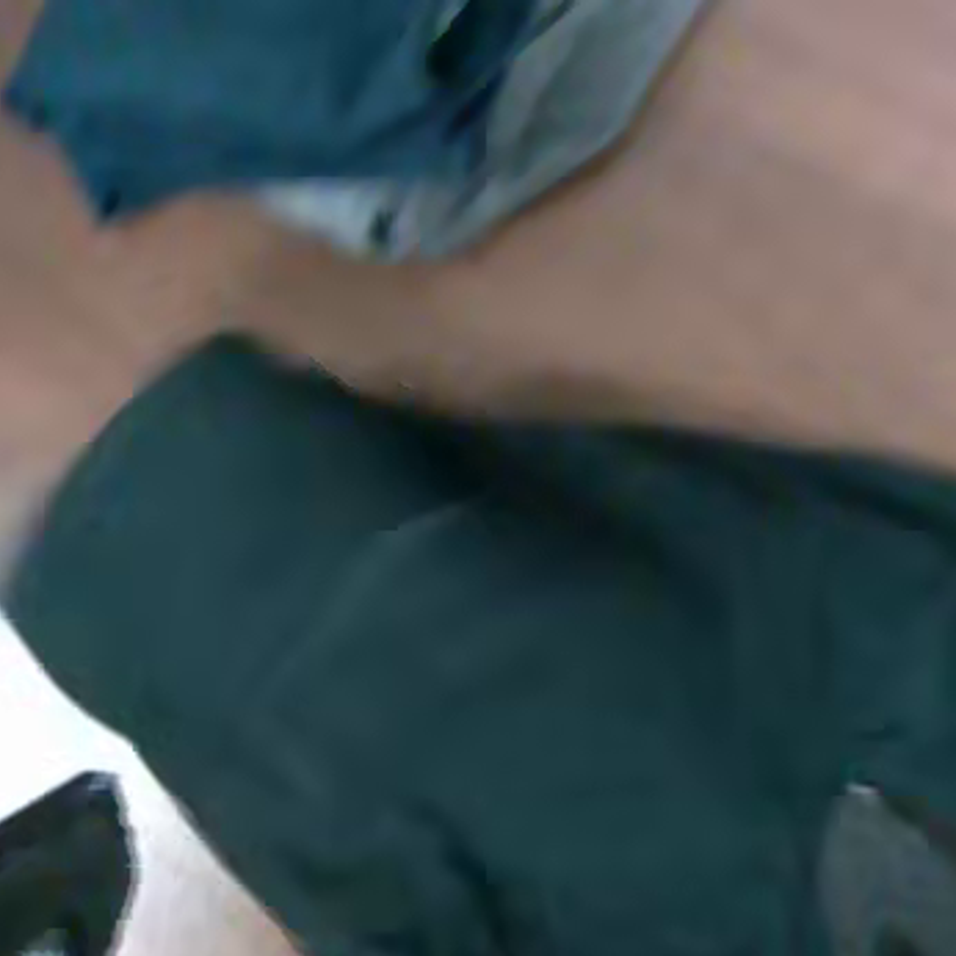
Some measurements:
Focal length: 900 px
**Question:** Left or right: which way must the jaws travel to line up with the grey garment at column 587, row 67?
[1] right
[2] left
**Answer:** [1]

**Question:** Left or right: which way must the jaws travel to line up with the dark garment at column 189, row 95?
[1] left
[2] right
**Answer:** [1]

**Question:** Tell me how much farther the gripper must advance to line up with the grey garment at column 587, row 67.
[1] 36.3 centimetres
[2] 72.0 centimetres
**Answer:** [1]

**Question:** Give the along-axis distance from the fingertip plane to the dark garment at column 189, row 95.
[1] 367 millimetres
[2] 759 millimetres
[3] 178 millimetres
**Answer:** [1]

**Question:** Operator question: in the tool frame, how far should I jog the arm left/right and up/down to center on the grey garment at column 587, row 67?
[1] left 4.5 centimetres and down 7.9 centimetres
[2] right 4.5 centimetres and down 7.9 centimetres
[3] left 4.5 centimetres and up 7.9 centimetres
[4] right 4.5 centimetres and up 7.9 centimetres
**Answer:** [4]

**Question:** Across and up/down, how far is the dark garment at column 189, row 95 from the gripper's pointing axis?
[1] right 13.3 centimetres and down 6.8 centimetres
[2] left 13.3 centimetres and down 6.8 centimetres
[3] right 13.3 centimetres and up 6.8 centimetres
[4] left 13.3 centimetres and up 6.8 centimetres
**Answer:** [4]

